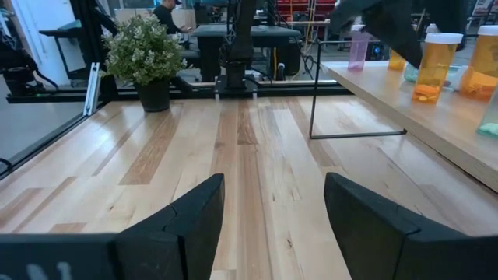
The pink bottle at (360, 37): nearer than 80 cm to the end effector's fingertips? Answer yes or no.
yes
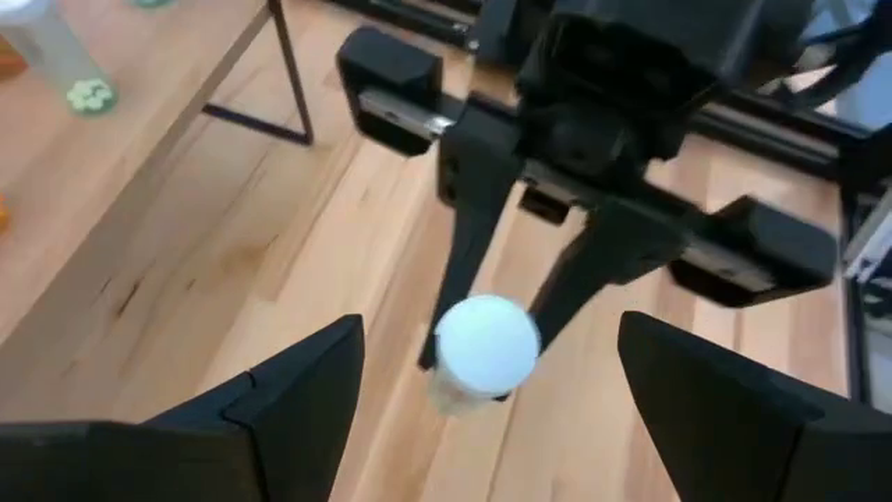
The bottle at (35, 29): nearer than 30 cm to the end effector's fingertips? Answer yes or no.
yes
